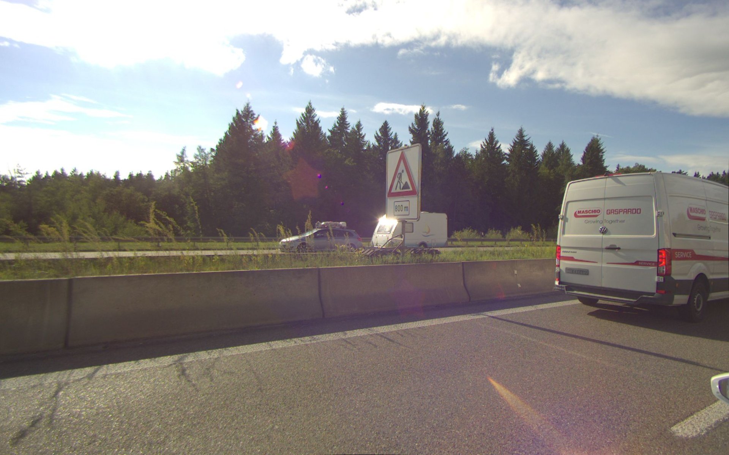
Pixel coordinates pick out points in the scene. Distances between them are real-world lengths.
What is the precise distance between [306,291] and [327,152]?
65.1 m

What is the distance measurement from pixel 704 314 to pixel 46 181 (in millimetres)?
72380

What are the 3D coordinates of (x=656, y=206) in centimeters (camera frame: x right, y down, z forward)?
(472, -37, 610)

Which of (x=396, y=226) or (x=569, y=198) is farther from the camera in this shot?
(x=396, y=226)

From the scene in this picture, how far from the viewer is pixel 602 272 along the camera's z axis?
6.35 m

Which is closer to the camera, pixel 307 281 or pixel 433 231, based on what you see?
pixel 307 281

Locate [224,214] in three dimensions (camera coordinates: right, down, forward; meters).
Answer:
(-22.42, -2.32, 58.57)

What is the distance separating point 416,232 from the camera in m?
22.7

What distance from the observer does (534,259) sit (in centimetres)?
985

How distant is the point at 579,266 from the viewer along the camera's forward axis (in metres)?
6.63

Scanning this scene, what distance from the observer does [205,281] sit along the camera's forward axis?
18.8ft

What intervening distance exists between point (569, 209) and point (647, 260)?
1458mm

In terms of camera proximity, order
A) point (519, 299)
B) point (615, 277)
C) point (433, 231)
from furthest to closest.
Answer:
point (433, 231) → point (519, 299) → point (615, 277)

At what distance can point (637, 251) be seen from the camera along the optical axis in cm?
597

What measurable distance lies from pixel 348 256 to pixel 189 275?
362 cm

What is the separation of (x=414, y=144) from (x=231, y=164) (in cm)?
5600

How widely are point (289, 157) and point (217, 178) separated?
1248 cm

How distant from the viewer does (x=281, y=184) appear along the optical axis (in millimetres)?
74489

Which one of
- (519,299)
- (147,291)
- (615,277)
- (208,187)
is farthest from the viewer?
(208,187)

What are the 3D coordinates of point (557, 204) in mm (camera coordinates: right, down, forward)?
(3607, -468, 7103)

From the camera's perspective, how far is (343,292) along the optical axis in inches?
270

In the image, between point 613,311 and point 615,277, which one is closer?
point 615,277

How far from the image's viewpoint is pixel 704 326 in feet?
20.1
